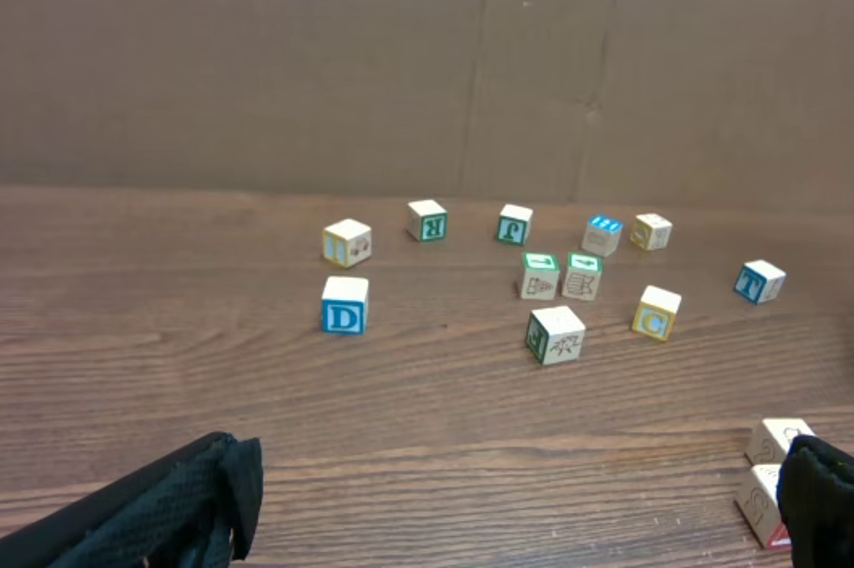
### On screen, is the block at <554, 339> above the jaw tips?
yes

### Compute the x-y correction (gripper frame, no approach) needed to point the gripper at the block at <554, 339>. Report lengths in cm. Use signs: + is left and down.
(-3.9, 13.1)

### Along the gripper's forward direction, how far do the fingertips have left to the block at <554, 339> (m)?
0.246

